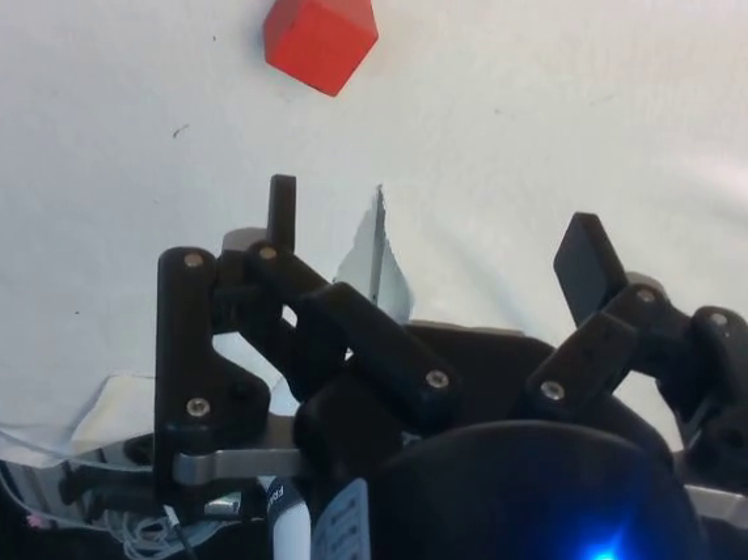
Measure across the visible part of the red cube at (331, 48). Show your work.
Actual size ≈ 6.4 cm
Edge pixels: (265, 48), (372, 48)
Size in the image = 372 - 265 = 107 px
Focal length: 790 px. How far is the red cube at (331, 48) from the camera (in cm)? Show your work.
Distance = focal length × actual size / size in the image = 790 × 6.4 / 107 = 47.3 cm
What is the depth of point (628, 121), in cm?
58.1
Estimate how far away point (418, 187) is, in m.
0.612
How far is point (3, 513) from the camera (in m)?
0.955
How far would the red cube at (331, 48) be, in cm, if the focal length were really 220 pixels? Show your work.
Distance = focal length × actual size / size in the image = 220 × 6.4 / 107 = 13.2 cm
